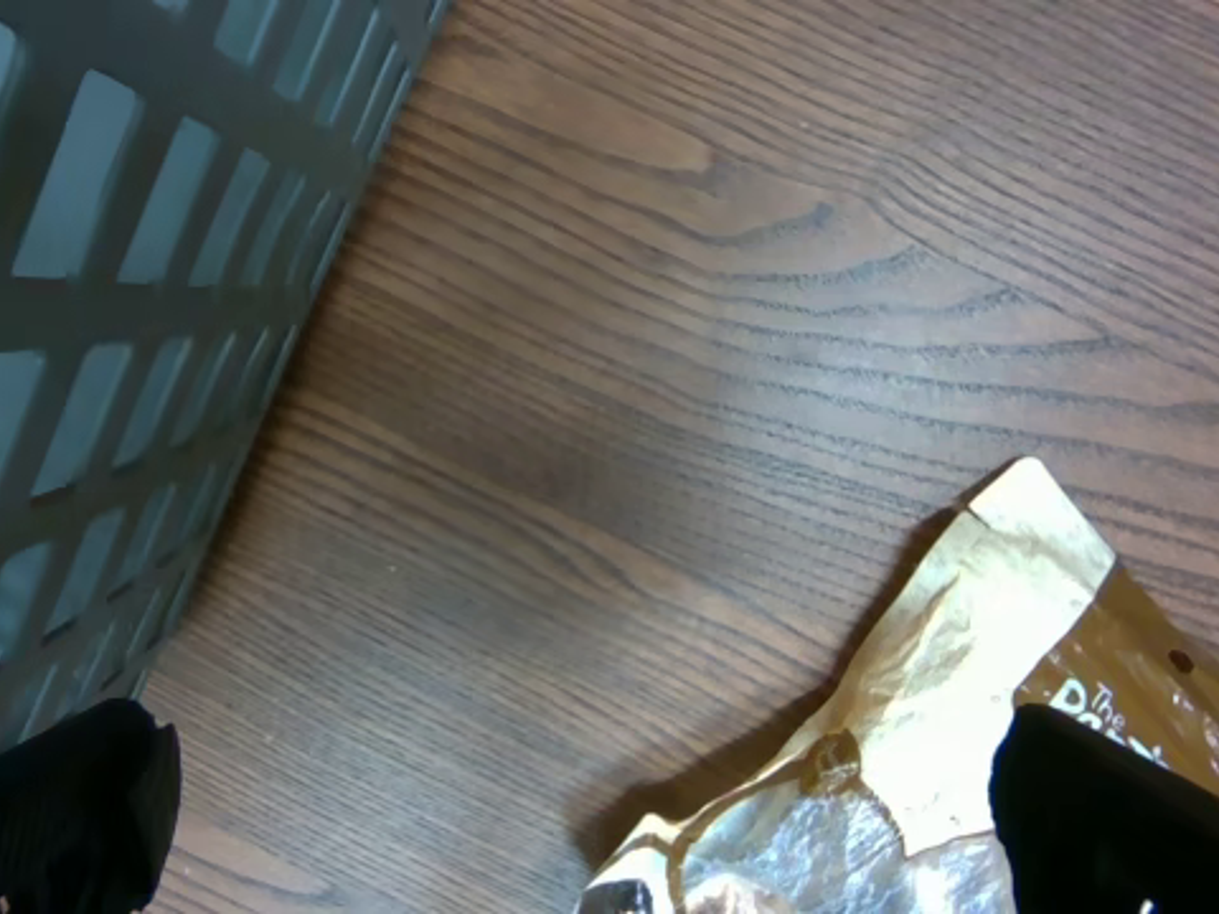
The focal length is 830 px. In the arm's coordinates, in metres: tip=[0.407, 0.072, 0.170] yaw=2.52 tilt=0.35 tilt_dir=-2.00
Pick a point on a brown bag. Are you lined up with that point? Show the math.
Brown bag: pixel (1012, 686)
Spot straight below the gripper: (592, 500)
Offset right in the image ≈ 0.122 m
Offset up in the image ≈ -0.047 m
Image right, in the arm's axes = (cos(yaw), sin(yaw)) = (cos(2.52), sin(2.52)) = (-0.813, 0.582)
Image up, in the arm's axes = (-sin(yaw), cos(yaw)) = (-0.582, -0.813)
Move = offset right · image right + offset up · image up = 0.122 · (-0.813, 0.582) + (-0.047) · (-0.582, -0.813) = (-0.072, 0.109) m
Target = tip + move = (0.407, 0.072) + (-0.072, 0.109) = (0.335, 0.181) m
Distance to move = √((-0.072)² + 0.109²) = 0.131 m
Lined up (within 0.02 m)? 0.131 ≥ 0.02, so no
